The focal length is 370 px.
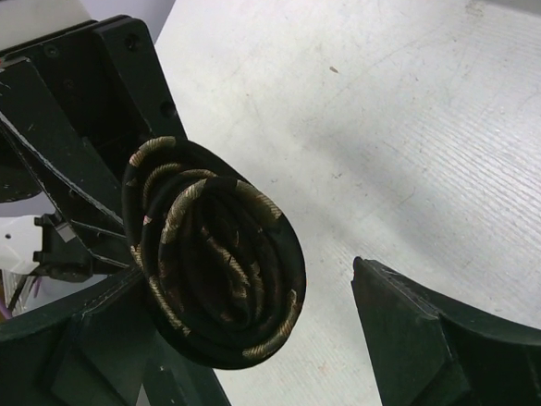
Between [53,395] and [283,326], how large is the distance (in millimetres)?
66

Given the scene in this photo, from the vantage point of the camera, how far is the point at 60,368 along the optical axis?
0.237 ft

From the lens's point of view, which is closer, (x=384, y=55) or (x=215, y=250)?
(x=215, y=250)

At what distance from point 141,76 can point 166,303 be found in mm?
108

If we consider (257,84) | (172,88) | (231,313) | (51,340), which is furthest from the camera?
(172,88)

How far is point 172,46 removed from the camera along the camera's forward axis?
60.2 centimetres

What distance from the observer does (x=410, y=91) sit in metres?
0.318

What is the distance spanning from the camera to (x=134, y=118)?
0.567 feet

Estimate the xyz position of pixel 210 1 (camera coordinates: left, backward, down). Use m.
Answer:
(0.091, -0.549, -0.306)

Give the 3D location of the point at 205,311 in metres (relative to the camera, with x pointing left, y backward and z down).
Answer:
(0.020, -0.113, 0.034)

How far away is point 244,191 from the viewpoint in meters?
0.116

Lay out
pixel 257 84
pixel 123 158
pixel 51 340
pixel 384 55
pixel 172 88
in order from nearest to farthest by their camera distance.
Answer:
pixel 51 340
pixel 123 158
pixel 384 55
pixel 257 84
pixel 172 88

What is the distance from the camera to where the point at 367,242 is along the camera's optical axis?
321 millimetres

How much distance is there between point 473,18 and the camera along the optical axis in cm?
29.3

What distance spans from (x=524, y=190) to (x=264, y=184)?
244 millimetres

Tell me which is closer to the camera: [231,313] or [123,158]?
[231,313]

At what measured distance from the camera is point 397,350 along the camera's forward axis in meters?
0.105

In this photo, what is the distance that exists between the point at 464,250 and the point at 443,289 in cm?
3.4

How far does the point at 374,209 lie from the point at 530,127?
0.413 feet

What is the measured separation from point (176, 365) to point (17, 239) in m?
0.252

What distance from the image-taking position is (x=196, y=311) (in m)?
0.112

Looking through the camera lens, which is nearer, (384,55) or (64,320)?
(64,320)

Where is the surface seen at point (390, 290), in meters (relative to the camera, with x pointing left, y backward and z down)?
(-0.036, -0.109, 0.026)
